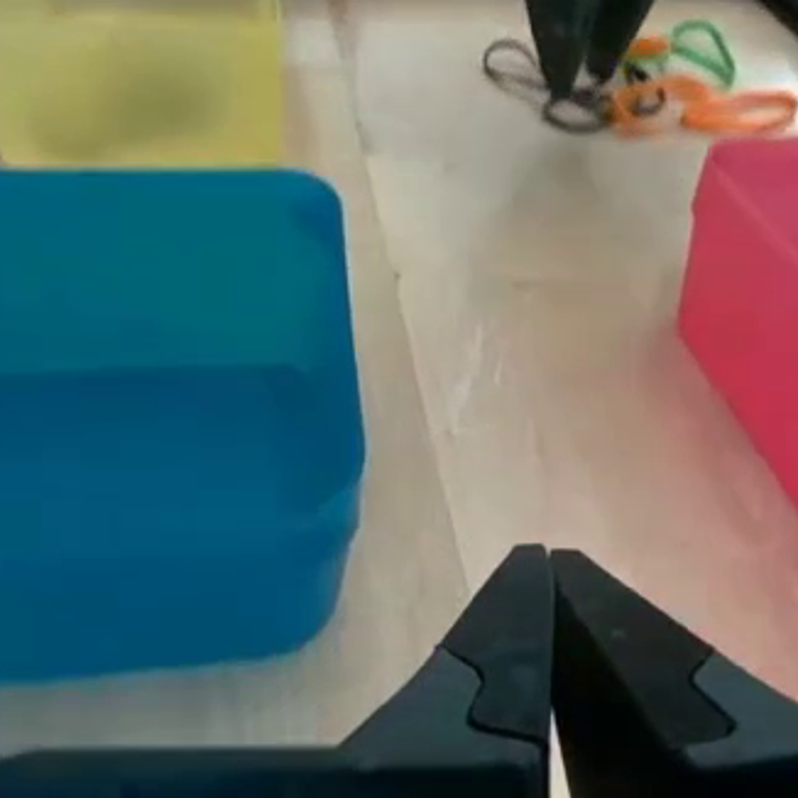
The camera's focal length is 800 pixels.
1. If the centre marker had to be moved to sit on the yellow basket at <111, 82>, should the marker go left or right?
left
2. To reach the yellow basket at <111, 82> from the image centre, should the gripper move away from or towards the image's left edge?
towards
